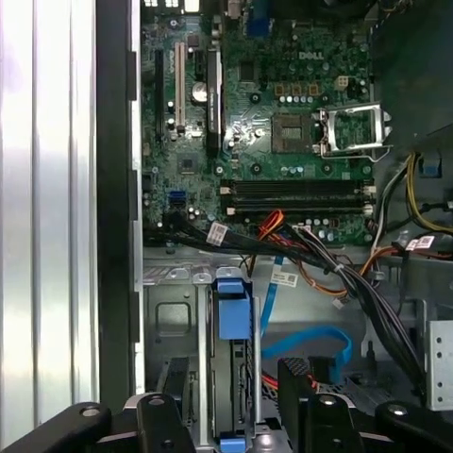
Q1. Compare the depth of the green motherboard and the blue latch at x=233, y=294. Which is farther?
A1. the green motherboard

